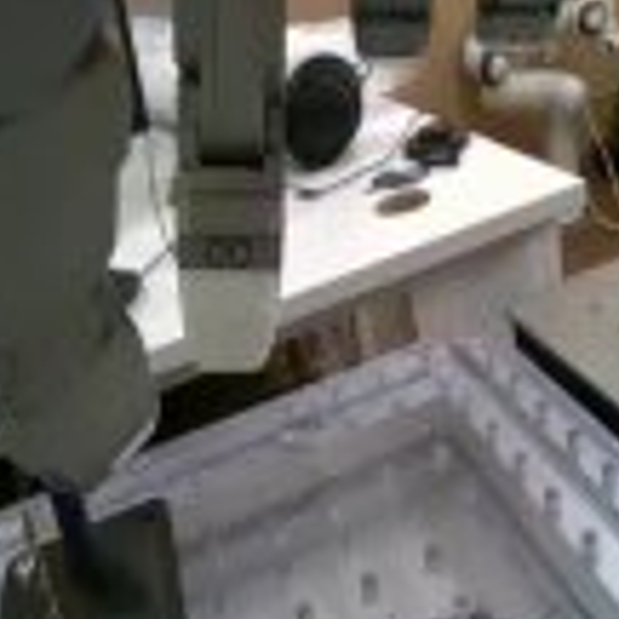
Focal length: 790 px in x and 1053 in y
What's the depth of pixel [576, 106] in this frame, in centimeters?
258.6 cm
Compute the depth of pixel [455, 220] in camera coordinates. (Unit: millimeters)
742 mm
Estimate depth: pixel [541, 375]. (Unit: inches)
14.1 in
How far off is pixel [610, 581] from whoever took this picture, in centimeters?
25.2 cm
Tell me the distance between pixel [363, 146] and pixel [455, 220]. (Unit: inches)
11.7 in
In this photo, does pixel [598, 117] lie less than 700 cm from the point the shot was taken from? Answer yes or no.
yes
